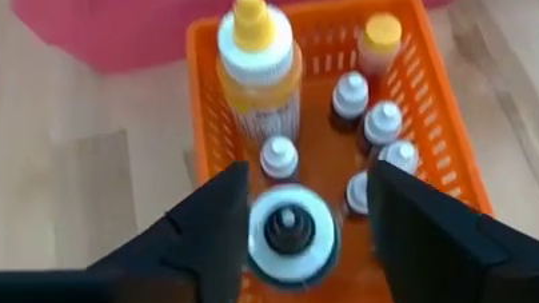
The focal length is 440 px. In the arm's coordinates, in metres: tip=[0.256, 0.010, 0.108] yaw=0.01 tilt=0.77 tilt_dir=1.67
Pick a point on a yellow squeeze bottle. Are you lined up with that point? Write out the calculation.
Yellow squeeze bottle: pixel (259, 59)
Spot straight below the gripper: (319, 221)
Offset right in the image ~ -0.020 m
Offset up in the image ~ 0.049 m
Image right, in the arm's axes = (cos(yaw), sin(yaw)) = (cos(0.01), sin(0.01)) = (1.000, 0.010)
Image up, in the arm's axes = (-sin(yaw), cos(yaw)) = (-0.010, 1.000)
Move = offset right * image right + offset up * image up = -0.020 * (1.000, 0.010) + 0.049 * (-0.010, 1.000) = (-0.020, 0.049) m
New position = tip + move = (0.256, 0.010) + (-0.020, 0.049) = (0.236, 0.059) m
Length of the move = sqrt((-0.020)**2 + 0.049**2) = 0.053 m
Lined up (within 0.02 m)? 0.053 >= 0.02, so no
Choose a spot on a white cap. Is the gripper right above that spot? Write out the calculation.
White cap: pixel (290, 232)
Spot straight below the gripper: (319, 221)
Offset right in the image ~ -0.011 m
Offset up in the image ~ -0.005 m
Image right, in the arm's axes = (cos(yaw), sin(yaw)) = (cos(0.01), sin(0.01)) = (1.000, 0.010)
Image up, in the arm's axes = (-sin(yaw), cos(yaw)) = (-0.010, 1.000)
Move = offset right * image right + offset up * image up = -0.011 * (1.000, 0.010) + (-0.005) * (-0.010, 1.000) = (-0.011, -0.005) m
New position = tip + move = (0.256, 0.010) + (-0.011, -0.005) = (0.245, 0.005) m
Length of the move = sqrt((-0.011)**2 + (-0.005)**2) = 0.012 m
Lined up (within 0.02 m)? 0.012 < 0.02, so yes
